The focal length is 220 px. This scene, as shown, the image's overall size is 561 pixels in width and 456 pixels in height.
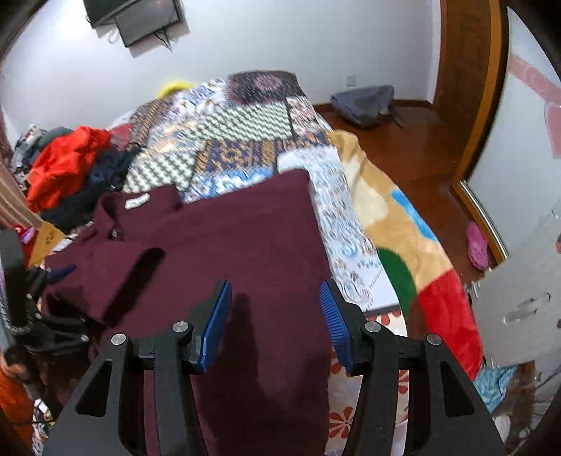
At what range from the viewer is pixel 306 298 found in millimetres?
143

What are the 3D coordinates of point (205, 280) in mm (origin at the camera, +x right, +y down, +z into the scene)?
(-57, 40, 174)

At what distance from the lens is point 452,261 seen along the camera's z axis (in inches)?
26.80

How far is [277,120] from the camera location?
0.511m

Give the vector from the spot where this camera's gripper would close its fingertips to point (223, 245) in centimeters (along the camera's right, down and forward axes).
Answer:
(-4.6, -2.5, 6.5)

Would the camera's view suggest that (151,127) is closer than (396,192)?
No

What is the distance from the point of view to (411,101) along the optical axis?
4.548ft

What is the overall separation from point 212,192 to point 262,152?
13.6cm

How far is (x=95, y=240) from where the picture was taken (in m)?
0.302

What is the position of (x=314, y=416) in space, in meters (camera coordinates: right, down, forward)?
(0.025, 0.113, 0.095)

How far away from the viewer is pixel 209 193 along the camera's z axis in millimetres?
369

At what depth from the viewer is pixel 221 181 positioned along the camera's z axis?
380mm

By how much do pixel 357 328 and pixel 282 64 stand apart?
156.8 cm

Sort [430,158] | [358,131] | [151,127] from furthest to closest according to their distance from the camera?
[358,131] > [430,158] > [151,127]

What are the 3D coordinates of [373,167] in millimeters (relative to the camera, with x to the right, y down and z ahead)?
(170, -110, 329)

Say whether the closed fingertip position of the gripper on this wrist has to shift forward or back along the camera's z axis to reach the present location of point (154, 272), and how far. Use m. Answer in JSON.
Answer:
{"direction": "forward", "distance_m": 0.067}

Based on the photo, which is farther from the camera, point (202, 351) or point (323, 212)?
point (323, 212)

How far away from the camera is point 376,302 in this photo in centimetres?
16.3

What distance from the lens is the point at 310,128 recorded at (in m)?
0.477

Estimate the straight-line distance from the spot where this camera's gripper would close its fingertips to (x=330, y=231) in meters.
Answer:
0.105

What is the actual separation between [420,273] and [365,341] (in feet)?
0.527

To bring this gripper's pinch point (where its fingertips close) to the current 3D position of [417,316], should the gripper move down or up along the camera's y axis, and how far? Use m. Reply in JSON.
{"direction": "down", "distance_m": 0.039}

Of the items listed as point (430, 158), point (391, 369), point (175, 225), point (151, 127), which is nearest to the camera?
point (391, 369)

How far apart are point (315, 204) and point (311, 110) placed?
1.434 feet

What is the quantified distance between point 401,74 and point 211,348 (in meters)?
2.045

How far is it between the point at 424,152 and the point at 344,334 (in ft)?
4.831

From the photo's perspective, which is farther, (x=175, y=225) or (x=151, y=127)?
(x=151, y=127)
